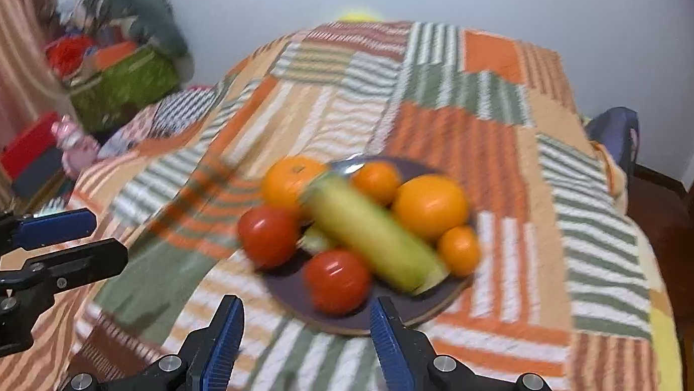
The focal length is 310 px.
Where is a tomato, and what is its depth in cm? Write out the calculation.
Pixel: (336, 280)
Opposite edges: (328, 251), (349, 314)
Span in pixels = √((349 − 328)² + (314 − 251)²) = 66 px
True span ≈ 4.5 cm
Depth = focal length × true span / span in pixels = 310 × 4.5 / 66 = 21.1 cm
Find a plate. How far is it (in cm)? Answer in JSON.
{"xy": [354, 325], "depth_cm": 20.1}
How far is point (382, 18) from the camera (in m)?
1.014
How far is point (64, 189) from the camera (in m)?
0.769
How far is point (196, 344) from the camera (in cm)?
8.4
